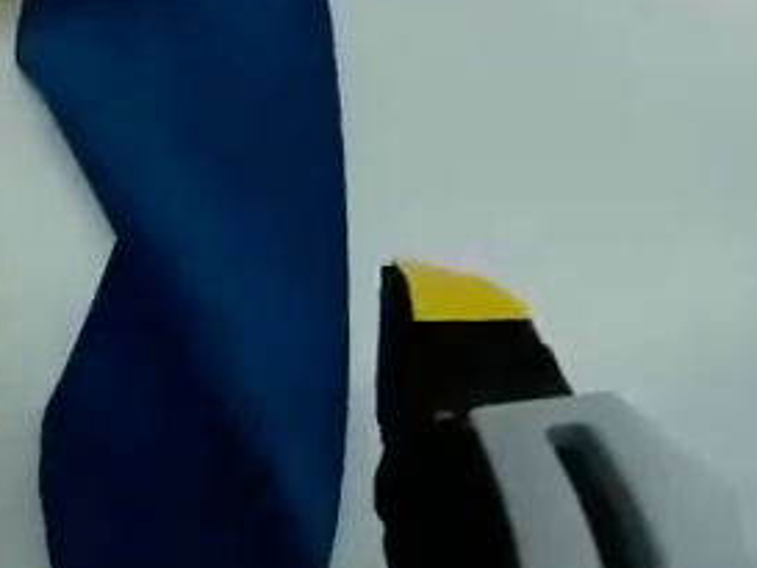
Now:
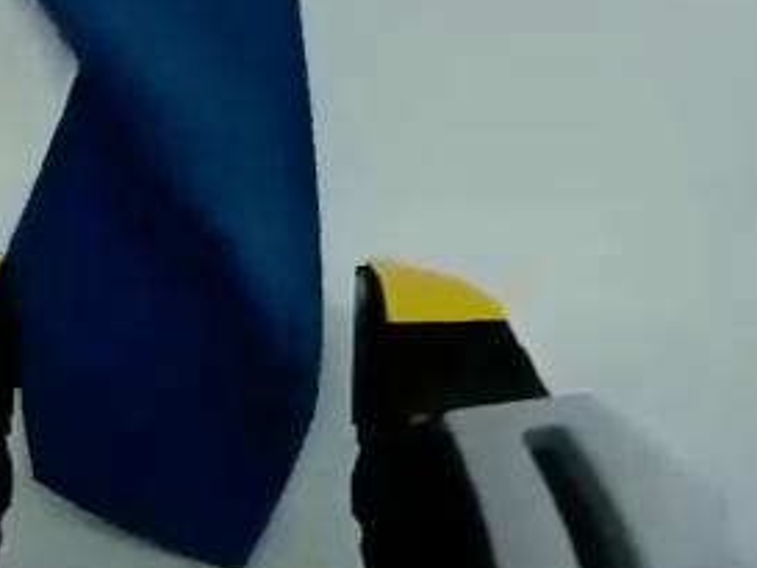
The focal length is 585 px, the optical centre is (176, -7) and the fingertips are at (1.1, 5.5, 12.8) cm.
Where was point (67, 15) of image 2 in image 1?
[106, 175]
